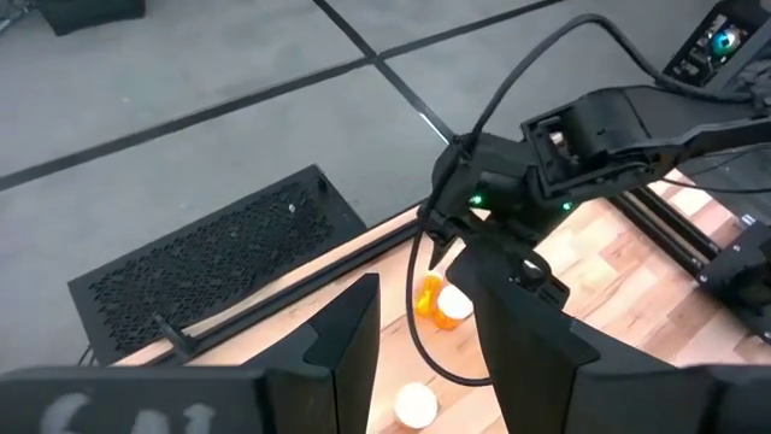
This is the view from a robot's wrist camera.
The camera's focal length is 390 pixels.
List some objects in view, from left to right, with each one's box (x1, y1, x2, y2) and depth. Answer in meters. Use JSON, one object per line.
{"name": "black perforated metal panel", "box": [70, 166, 365, 365], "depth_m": 0.841}
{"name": "white round cap", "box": [394, 382, 439, 429], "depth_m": 0.426}
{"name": "black electronic device", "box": [664, 0, 771, 89], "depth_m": 1.990}

